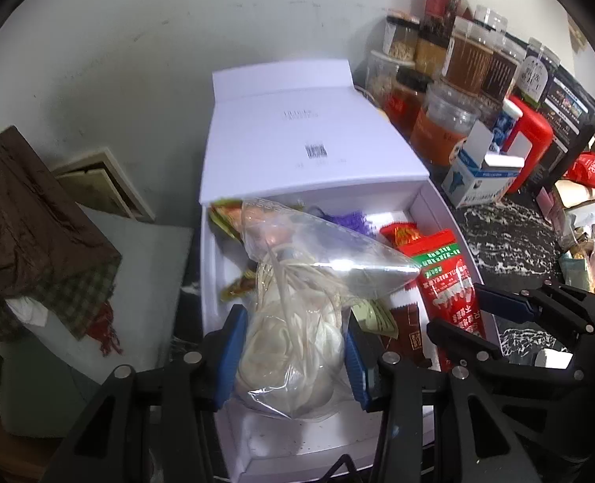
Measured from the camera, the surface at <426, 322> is 19.8 cm away.
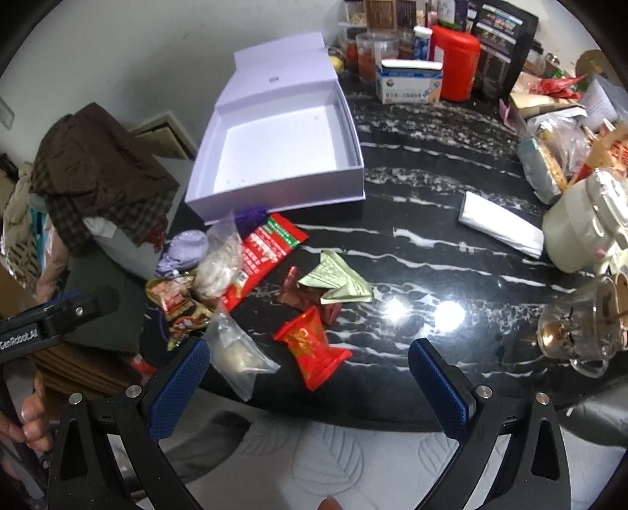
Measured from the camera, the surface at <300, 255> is 27.9 cm away.
